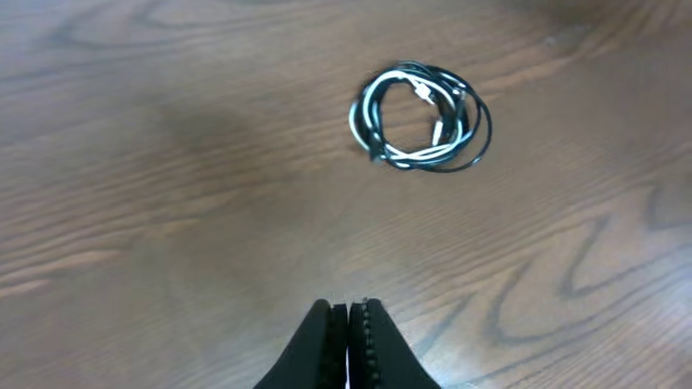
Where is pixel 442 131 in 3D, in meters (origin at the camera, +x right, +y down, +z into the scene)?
(0.105, -0.071, 0.392)

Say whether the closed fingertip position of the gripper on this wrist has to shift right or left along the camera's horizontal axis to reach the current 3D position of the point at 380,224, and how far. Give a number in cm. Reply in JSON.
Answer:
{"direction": "right", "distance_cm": 3.3}

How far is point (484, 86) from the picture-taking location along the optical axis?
42.6 centimetres

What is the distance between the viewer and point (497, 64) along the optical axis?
439 millimetres

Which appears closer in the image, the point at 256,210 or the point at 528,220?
the point at 256,210

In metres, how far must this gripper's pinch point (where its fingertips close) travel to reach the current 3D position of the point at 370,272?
0.253

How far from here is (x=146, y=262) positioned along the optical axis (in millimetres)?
321

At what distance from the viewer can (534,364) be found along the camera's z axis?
1.104ft

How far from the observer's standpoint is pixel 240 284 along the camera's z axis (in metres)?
0.326

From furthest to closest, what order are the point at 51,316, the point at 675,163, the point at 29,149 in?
the point at 675,163 → the point at 29,149 → the point at 51,316

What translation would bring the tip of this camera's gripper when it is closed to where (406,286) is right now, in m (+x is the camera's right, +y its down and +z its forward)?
(0.057, 0.056, 0.248)

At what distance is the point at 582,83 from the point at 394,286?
0.361m

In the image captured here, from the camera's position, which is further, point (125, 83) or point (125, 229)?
point (125, 83)

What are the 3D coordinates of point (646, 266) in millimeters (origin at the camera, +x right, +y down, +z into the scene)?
(326, 78, 381)

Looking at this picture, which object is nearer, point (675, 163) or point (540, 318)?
point (540, 318)

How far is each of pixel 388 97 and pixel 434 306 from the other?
232mm

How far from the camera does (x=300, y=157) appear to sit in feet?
1.215

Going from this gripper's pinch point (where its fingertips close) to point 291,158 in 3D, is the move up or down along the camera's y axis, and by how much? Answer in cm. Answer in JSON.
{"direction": "up", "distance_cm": 7.2}

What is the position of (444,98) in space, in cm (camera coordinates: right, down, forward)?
(10.9, -10.9, 39.6)

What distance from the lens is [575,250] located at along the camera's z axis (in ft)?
1.237

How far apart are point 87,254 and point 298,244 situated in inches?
7.56

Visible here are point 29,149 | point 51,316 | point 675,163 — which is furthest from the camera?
point 675,163

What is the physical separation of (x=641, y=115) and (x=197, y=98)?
1.773 feet

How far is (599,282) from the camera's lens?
36.9cm

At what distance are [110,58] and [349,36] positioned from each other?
10.55 inches

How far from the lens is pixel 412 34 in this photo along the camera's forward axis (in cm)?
43.7

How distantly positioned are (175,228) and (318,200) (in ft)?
0.456
